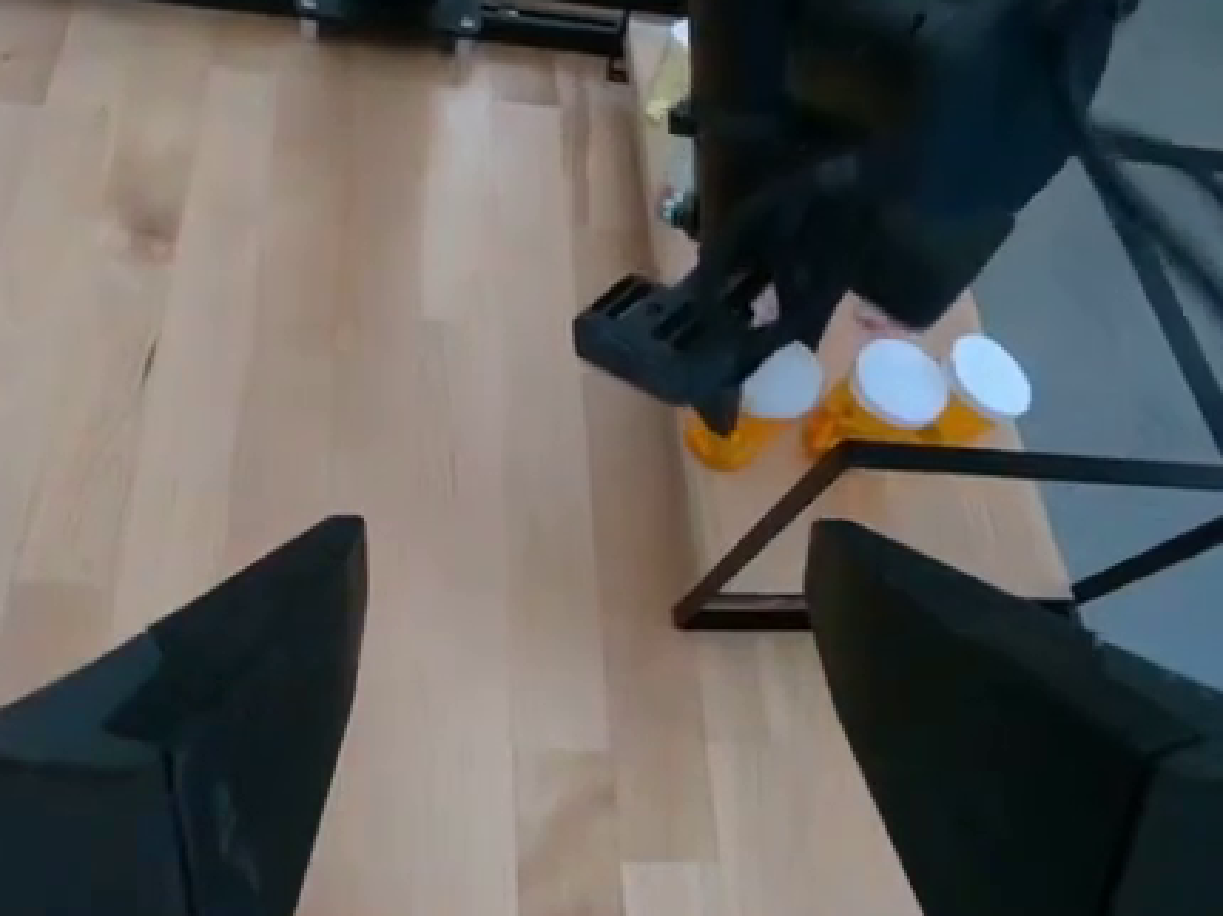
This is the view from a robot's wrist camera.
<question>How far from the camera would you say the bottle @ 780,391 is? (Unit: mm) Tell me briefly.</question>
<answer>In this image, the depth of the bottle @ 780,391 is roughly 410 millimetres.</answer>
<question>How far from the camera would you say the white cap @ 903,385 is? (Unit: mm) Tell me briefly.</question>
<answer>In this image, the depth of the white cap @ 903,385 is roughly 429 millimetres.</answer>
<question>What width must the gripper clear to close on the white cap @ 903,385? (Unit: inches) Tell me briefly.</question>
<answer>The span of the white cap @ 903,385 from edge to edge is 1.8 inches.</answer>
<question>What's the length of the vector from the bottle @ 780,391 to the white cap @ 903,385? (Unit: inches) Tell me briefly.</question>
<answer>A string stretched from the bottle @ 780,391 to the white cap @ 903,385 would measure 2.6 inches.</answer>
